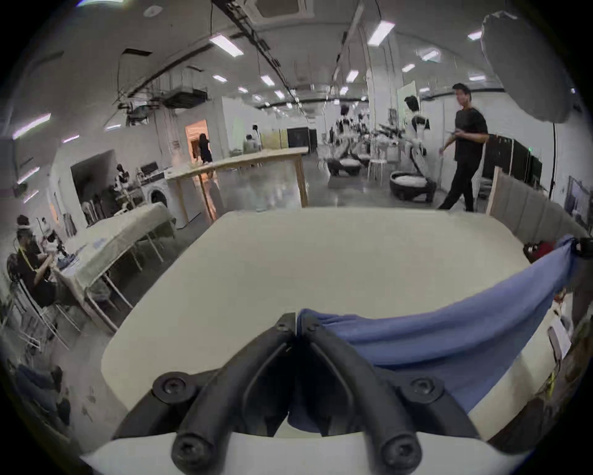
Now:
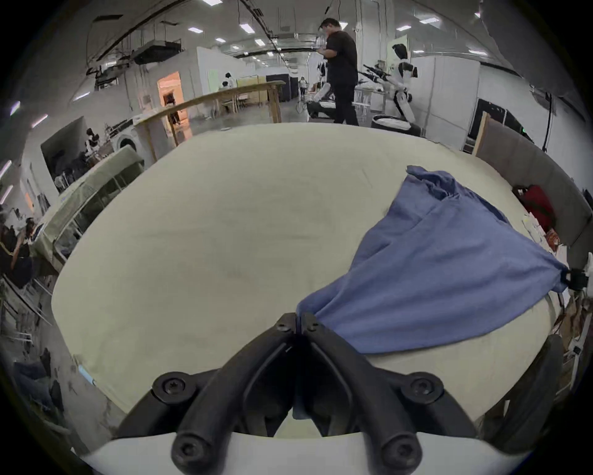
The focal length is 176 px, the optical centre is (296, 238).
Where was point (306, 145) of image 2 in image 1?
[338, 253]
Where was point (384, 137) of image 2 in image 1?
[404, 225]
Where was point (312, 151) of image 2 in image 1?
[343, 264]
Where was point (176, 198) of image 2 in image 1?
[232, 310]
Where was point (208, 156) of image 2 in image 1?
[250, 256]
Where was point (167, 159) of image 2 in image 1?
[207, 242]
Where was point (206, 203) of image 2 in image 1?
[263, 326]
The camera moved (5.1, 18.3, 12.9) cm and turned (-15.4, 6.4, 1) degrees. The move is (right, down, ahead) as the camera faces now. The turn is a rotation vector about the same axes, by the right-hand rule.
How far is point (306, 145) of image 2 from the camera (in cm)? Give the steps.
Same point in image 1: (338, 253)
Lens distortion: too large to triangulate
Estimated depth ~ 52.9 cm
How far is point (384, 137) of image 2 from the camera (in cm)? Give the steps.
Same point in image 1: (404, 225)
Lens distortion: too large to triangulate
Estimated depth ~ 66.6 cm
